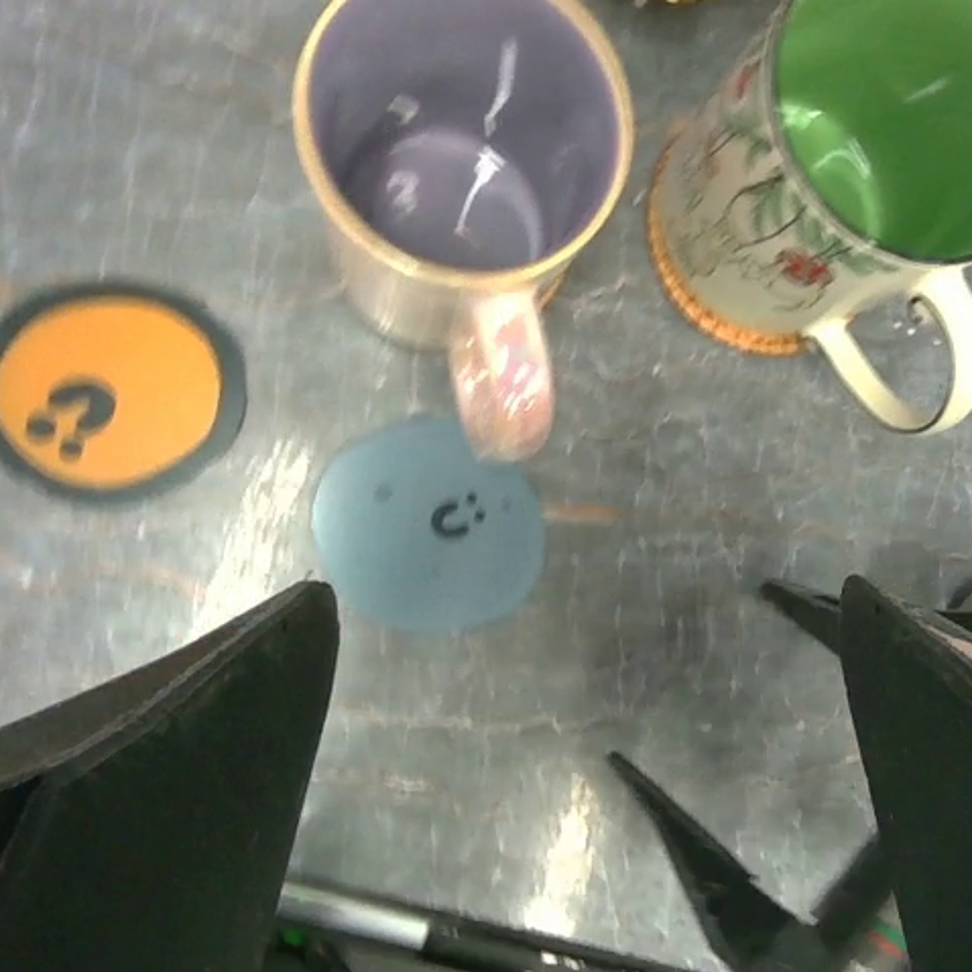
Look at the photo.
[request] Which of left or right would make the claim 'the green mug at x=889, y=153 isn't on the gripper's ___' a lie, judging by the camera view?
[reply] right
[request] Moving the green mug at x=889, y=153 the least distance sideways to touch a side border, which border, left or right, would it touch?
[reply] right
